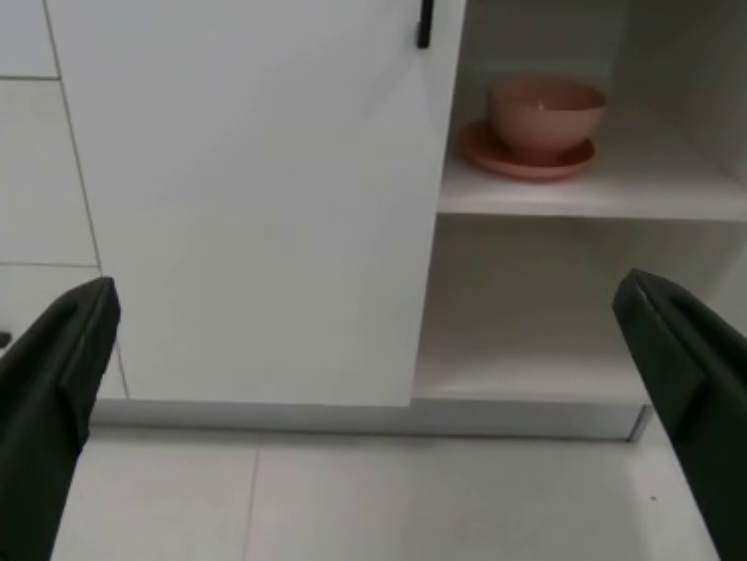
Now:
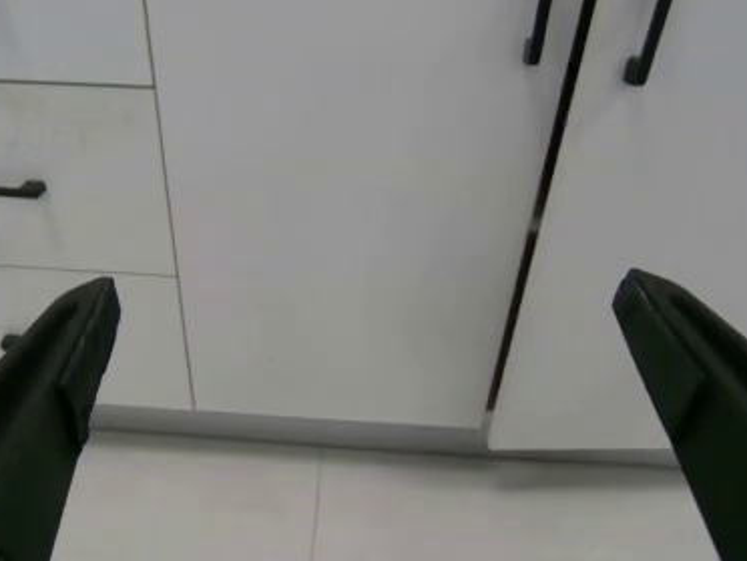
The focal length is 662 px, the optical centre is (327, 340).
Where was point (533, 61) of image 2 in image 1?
[423, 44]
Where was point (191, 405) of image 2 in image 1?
[125, 394]
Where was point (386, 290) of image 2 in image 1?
[304, 273]
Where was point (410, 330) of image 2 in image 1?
[331, 312]
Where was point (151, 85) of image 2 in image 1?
[57, 77]
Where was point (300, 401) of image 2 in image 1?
[230, 386]
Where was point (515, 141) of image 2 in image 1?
[415, 123]
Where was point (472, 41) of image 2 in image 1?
[365, 26]
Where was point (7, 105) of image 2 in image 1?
out of view
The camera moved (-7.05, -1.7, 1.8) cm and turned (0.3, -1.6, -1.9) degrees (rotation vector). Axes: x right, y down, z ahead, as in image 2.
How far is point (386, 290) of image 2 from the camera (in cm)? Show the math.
In image 1: (304, 273)
Lens distortion: small
Corrected for the turn = (304, 273) rotated by (-0.3, 1.6, 1.9) degrees = (325, 276)
Parallax in x = 325 - 386 = -61 px
Pixels from centre = 325 - 327 = -2 px
Depth = (focal length * move right - pixels from centre * move ahead) / parallax = (662 * (-7.05) - (-2) * 1.8) / (-61) = (-4667.1 - (-3.6)) / (-61) = -4663.5 / (-61) = 76.5 cm
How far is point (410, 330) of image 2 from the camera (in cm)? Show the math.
In image 1: (331, 312)
Lens distortion: small
Corrected for the turn = (331, 312) rotated by (-0.3, 1.6, 1.9) degrees = (350, 316)
Parallax in x = 350 - 410 = -60 px
Pixels from centre = 350 - 327 = 23 px
Depth = (focal length * move right - pixels from centre * move ahead) / parallax = (662 * (-7.05) - 23 * 1.8) / (-60) = (-4667.1 - 41.4) / (-60) = -4708.5 / (-60) = 78.5 cm
